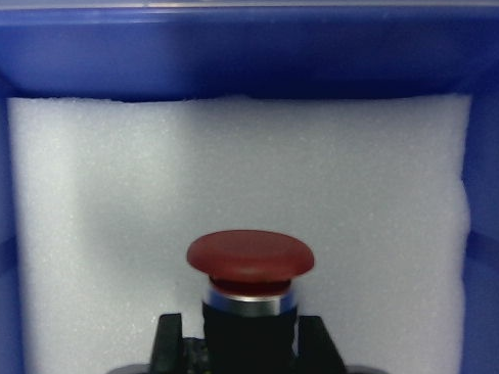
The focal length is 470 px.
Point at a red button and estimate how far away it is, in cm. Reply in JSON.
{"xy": [261, 260], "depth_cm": 14.7}
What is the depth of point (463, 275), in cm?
18.5
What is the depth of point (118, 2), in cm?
13.9
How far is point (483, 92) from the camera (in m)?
0.170
